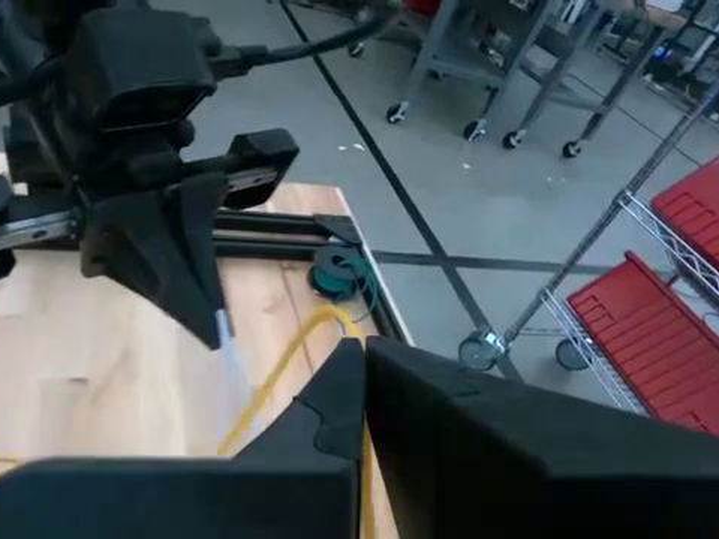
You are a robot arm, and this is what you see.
closer one? the surface at (421, 372) / the surface at (65, 283)
Answer in a sentence.
The nearer one is the surface at (421, 372).

Find the depth of the surface at (286, 451). I need it in inches. Round it. Tell me briefly.
About 2 inches from the camera.

Tell me the distance between the camera and the surface at (310, 113). I need it in inches. Round it. Tell me briefly.
114 inches.

i need the depth for the surface at (575, 89)
I need it in inches. Round it. Tell me briefly.
Maybe 159 inches.

